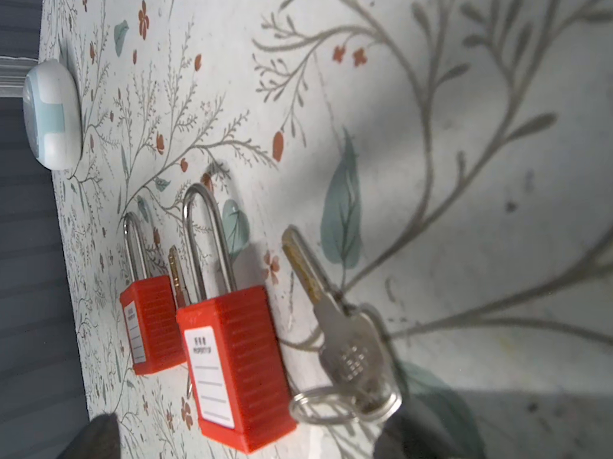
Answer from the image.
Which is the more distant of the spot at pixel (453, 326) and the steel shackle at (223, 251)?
steel shackle at (223, 251)
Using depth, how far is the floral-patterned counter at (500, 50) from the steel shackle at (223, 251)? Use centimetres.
11.2
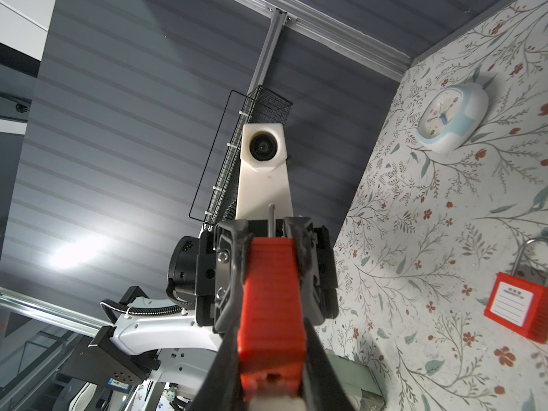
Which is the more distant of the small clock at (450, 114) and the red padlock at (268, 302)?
small clock
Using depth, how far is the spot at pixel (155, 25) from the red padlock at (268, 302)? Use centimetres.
78.6
